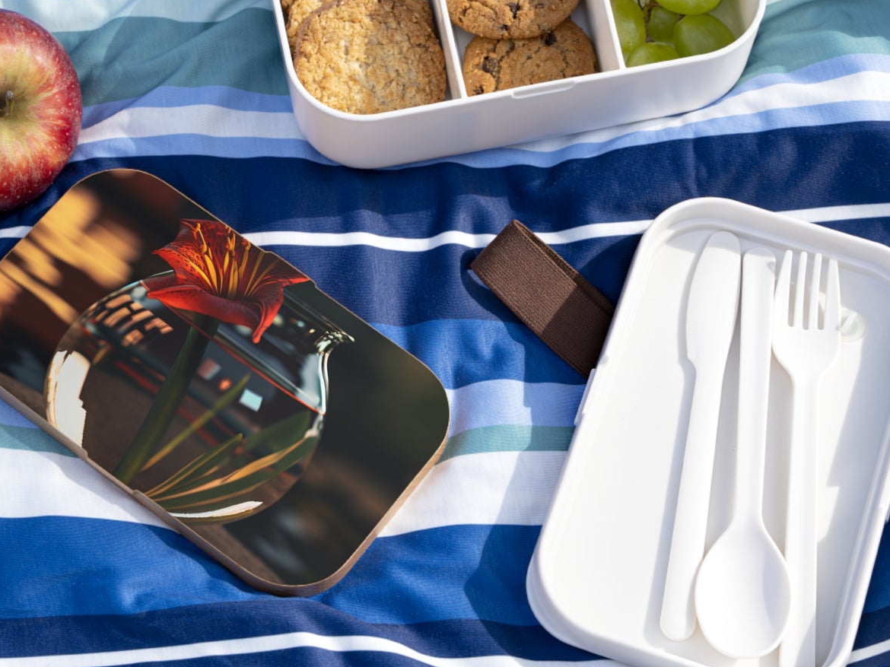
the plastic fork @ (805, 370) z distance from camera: 60 cm
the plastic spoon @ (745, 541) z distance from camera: 58 cm
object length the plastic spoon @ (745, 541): 14 cm
